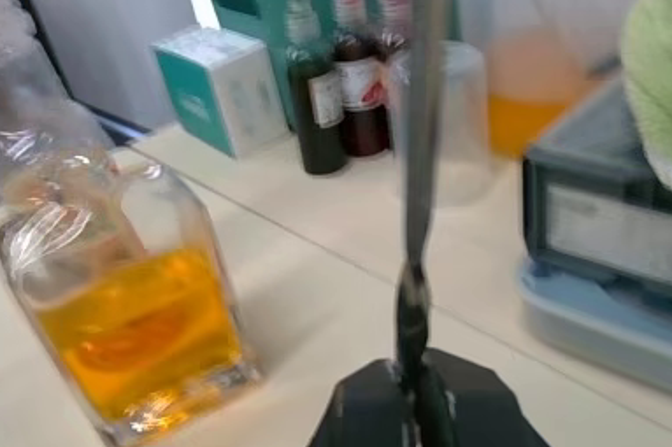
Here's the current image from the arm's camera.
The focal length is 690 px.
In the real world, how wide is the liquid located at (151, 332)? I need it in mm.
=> 75 mm
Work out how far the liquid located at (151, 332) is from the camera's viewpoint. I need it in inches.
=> 12.6 in
